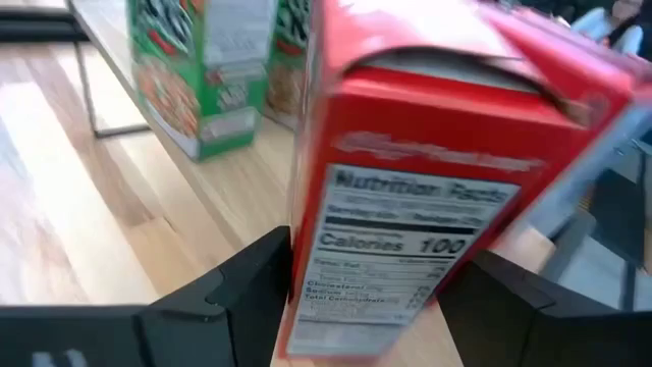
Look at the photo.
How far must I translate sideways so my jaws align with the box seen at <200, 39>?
7 cm to the left.

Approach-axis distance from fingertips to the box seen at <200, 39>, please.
That'd be 6 cm.

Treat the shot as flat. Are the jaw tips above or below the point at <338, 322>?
The jaw tips appear above the point at <338, 322> in the shot.

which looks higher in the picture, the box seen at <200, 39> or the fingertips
In the picture, the box seen at <200, 39> appears higher than the fingertips.

